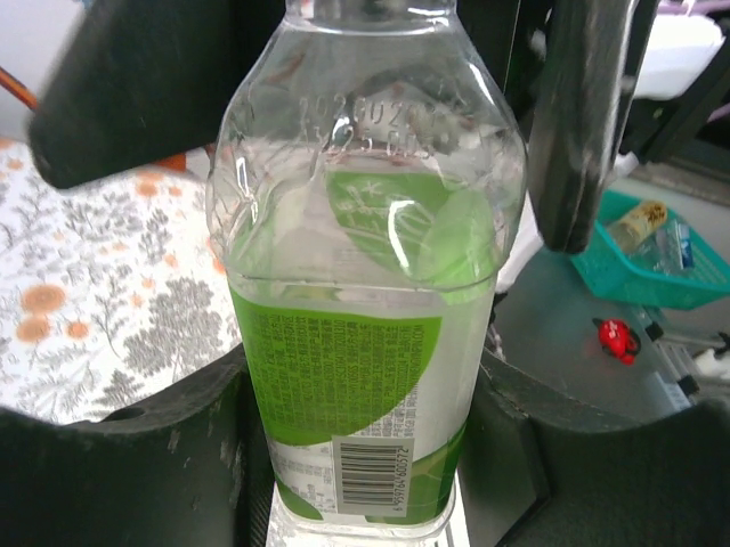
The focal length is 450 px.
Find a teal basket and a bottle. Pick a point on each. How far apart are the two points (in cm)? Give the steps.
Teal basket: at (609, 274), depth ≈ 78.2 cm
Bottle: at (645, 219), depth ≈ 87.4 cm
Gap across the image ≈ 16.3 cm
Depth gap = 87.4 − 78.2 = 9.2 cm
Straight-line distance = √(gap across the image² + depth gap²) = √(16.3² + 9.2²) = 18.7 cm
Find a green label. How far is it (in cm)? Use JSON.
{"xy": [331, 373], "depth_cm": 8.4}
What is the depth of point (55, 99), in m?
0.079
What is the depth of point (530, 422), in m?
0.070
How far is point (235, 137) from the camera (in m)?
0.075
